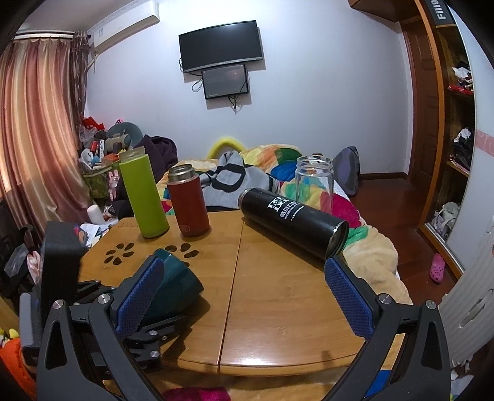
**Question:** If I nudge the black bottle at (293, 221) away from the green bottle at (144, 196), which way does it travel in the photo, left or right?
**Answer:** right

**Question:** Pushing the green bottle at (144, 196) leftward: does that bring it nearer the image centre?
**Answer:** no

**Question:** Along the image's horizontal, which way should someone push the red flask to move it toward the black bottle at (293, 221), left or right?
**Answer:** right

